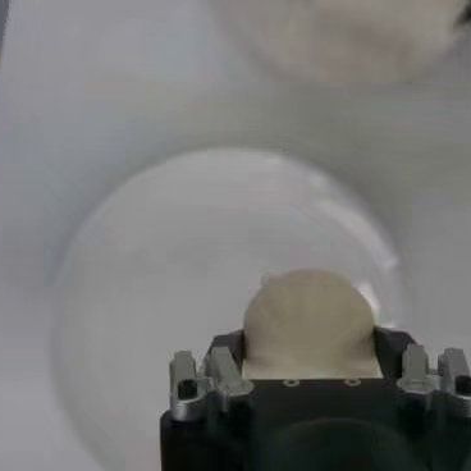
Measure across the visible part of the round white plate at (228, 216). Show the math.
Physical size ~ 30.3 cm
Opposite edges: (54, 379), (353, 196)
Size in pixels = sqrt((353 - 54)**2 + (379 - 196)**2) = 351 px
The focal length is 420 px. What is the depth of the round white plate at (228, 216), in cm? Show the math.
Distance = focal length * physical size / size in pixels = 420 * 30.3 / 351 = 36.3 cm
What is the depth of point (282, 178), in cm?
38.7
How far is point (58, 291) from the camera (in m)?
0.342
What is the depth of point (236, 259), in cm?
38.8
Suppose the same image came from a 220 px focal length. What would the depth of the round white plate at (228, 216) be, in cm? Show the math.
Distance = focal length * physical size / size in pixels = 220 * 30.3 / 351 = 19.0 cm
